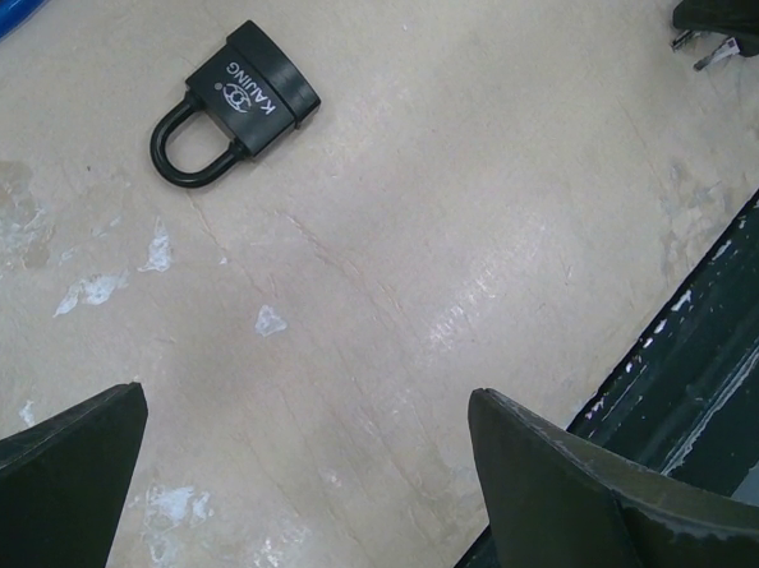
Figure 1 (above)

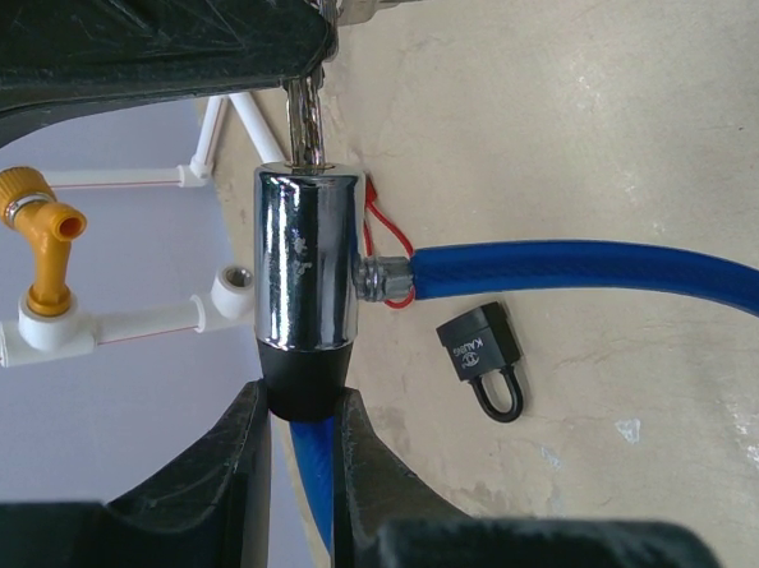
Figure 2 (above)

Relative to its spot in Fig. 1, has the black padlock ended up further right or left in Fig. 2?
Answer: Right.
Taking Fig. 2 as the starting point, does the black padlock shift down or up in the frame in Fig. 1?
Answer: Up.
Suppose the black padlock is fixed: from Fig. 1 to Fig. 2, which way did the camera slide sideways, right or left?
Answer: Left.
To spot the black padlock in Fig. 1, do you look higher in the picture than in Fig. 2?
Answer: Yes.
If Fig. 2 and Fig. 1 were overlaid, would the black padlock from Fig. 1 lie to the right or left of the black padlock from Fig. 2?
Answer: Left.
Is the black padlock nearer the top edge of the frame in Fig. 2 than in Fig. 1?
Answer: No.
